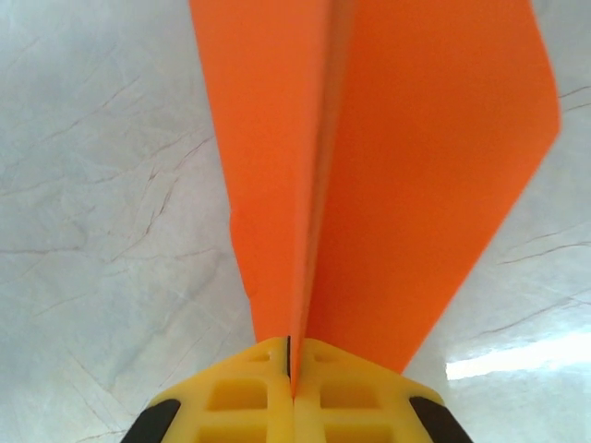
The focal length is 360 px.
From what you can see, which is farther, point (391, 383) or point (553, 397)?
point (553, 397)

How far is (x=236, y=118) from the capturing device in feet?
0.386

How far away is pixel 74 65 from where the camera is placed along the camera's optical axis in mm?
129

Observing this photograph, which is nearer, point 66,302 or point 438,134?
point 438,134

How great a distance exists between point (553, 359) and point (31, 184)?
0.182 m

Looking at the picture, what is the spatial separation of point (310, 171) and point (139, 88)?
6.6 centimetres

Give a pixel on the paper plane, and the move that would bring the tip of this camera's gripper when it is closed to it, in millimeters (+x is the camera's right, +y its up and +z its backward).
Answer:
(397, 185), offset (31, 47, -16)

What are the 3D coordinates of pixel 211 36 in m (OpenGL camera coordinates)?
(-0.026, 0.061, -0.118)

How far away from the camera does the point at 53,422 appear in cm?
13.3

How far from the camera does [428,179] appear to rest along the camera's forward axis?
0.107 m

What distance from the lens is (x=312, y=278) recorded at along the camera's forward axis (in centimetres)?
11.5

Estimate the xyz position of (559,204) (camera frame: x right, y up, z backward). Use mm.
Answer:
(76, 5, -102)

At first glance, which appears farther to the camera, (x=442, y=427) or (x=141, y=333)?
(x=141, y=333)

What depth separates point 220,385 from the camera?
0.069 meters

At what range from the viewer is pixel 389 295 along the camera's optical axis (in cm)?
11.0

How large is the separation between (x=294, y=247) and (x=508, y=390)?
0.249 feet

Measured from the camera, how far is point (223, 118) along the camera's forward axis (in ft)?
0.389

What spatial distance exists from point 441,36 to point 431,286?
0.241 feet
